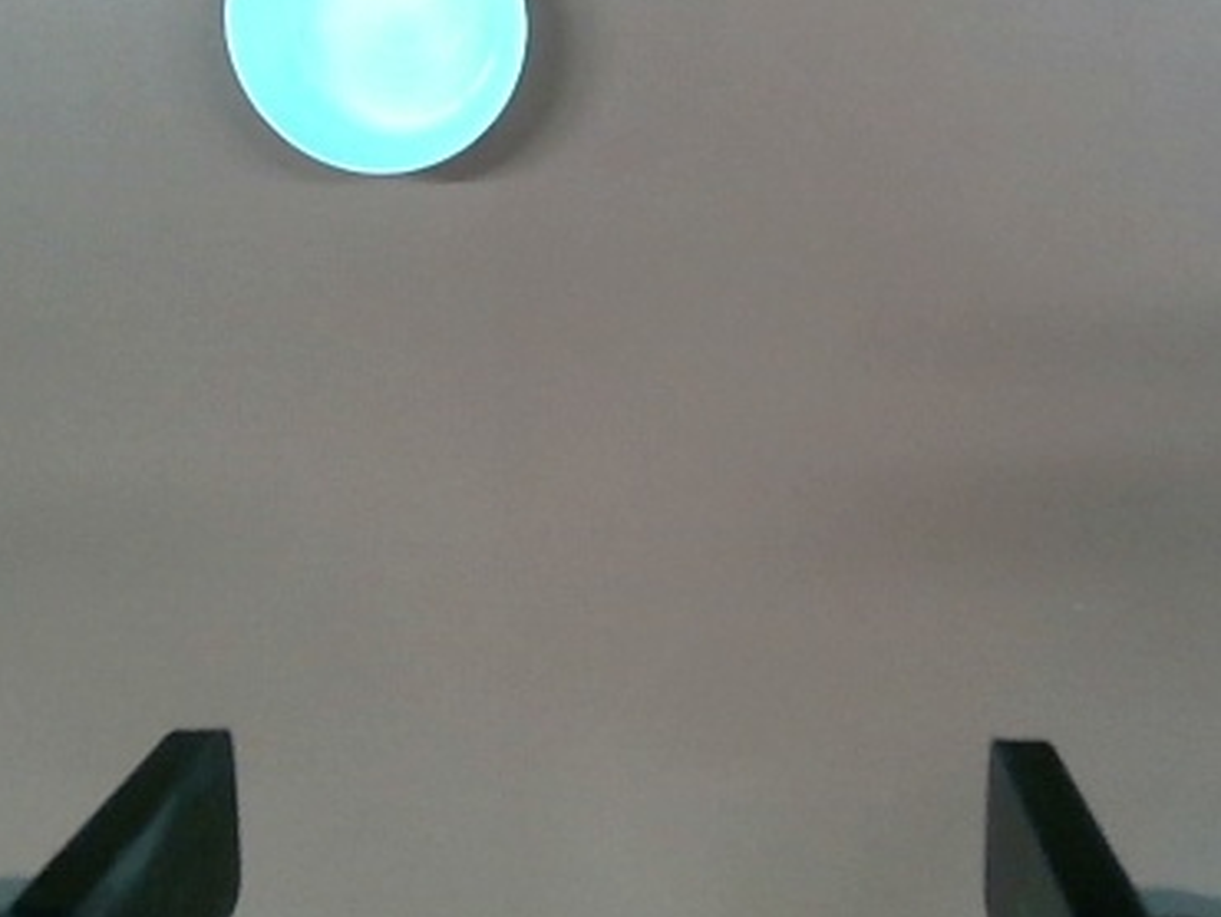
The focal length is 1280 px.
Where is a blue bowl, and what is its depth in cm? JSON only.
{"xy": [377, 24], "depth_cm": 54.5}
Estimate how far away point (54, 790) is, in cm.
61.0
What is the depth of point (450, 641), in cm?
60.0
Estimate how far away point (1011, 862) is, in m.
0.14
